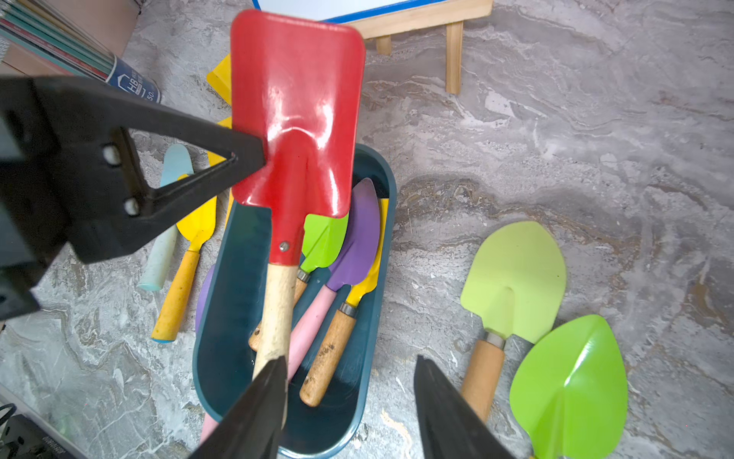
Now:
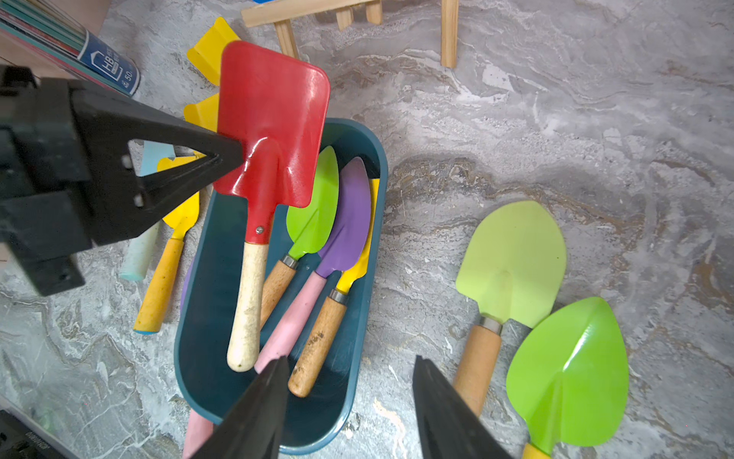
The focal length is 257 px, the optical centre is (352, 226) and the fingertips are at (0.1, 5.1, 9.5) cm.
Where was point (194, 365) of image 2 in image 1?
[210, 373]
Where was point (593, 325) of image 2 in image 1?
[593, 341]
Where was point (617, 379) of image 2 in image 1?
[616, 394]
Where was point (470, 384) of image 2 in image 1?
[475, 397]
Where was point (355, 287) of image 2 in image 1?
[364, 301]
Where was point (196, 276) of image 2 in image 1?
[215, 286]
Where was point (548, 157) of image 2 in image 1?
[548, 179]
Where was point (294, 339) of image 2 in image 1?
[305, 350]
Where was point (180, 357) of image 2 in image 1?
[198, 365]
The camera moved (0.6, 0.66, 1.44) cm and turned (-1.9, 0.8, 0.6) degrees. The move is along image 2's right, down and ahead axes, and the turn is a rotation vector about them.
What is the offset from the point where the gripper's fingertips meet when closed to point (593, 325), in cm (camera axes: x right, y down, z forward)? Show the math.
Same point in image 1: (593, 341)
Lens distortion: small
With the camera's turn undone = (593, 341) rotated by (1.9, -0.8, -0.6) degrees = (584, 327)
Shift in x = 584 - 593 = -9 px, too small to triangulate
Depth by eye ≈ 19.0 cm
Right of the camera ≈ 18.0 cm
Down from the camera ≈ 6.9 cm
Offset = (right, down, depth) - fingertips = (18.0, 6.9, 19.0) - (0.1, 5.1, 9.5) = (17.9, 1.8, 9.5) cm
Between the fingers? no
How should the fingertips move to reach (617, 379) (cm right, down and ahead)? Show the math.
Same point in image 1: (616, 394)
Lens distortion: small
With the camera's turn undone = (616, 394) rotated by (1.9, -0.8, -0.6) degrees = (605, 377)
Shift in x = 605 - 617 = -12 px
Pixels from centre = 605 - 352 = 253 px
Depth = (focal length × move right - pixels from centre × move ahead) / shift = (257 × 0.6 - 253 × 1.44) / (-12) = (154.2 - 364.32) / (-12) = -210.12 / (-12) = 17.5 cm
Right of the camera ≈ 18.1 cm
Down from the camera ≈ 9.7 cm
Offset = (right, down, depth) - fingertips = (18.1, 9.7, 17.5) - (0.1, 5.1, 9.5) = (18.0, 4.6, 8.0) cm
Between the fingers? no
